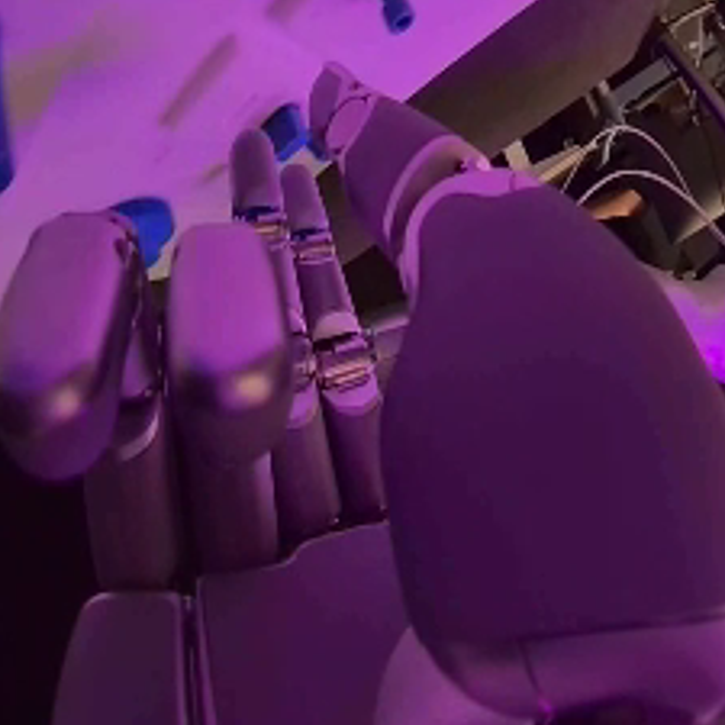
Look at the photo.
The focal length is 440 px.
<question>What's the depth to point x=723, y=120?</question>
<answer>About 18.0 inches</answer>
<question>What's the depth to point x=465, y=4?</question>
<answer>About 7.9 inches</answer>
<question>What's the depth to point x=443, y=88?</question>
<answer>About 11.7 inches</answer>
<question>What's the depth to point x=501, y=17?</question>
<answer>About 9.2 inches</answer>
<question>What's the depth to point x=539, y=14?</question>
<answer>About 10.1 inches</answer>
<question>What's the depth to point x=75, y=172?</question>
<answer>About 6.6 inches</answer>
